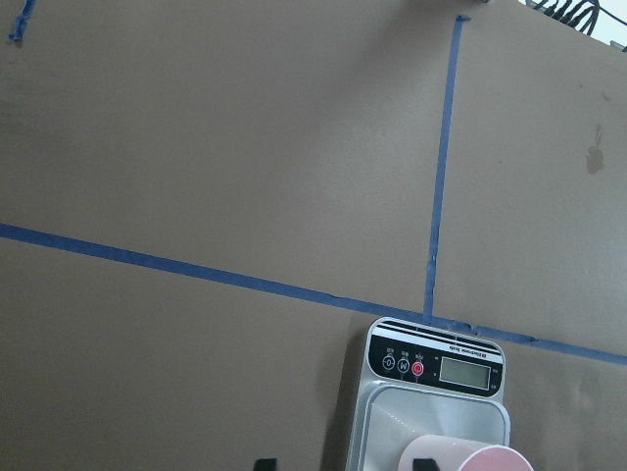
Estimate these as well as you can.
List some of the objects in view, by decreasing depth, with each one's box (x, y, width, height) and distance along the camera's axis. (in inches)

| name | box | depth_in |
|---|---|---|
| silver digital kitchen scale | [345, 318, 165, 153] | 15.9 |
| blue tape | [9, 0, 27, 42] | 14.2 |
| blue tape | [0, 223, 627, 142] | 13.1 |

